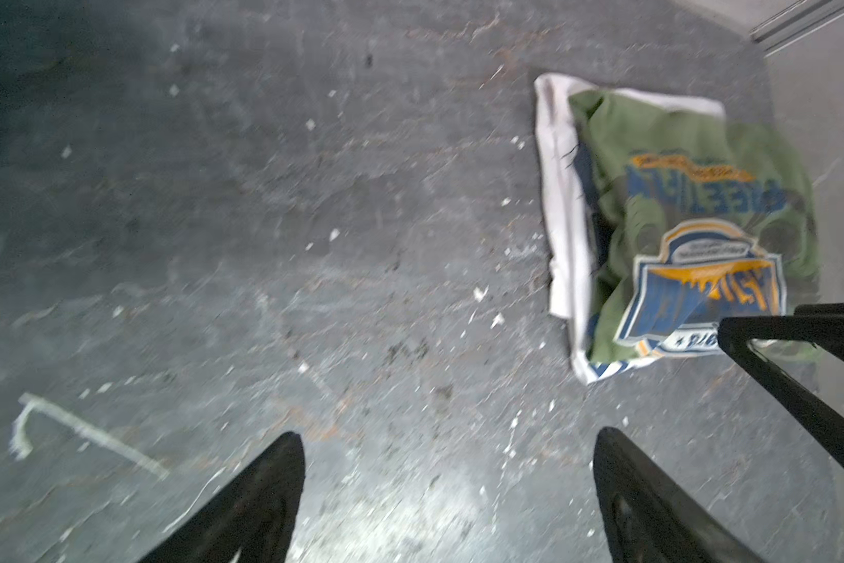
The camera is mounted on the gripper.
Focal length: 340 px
Under 630 mm from my fingertips to the green cloth at pixel <702, 183>? Answer: Yes.
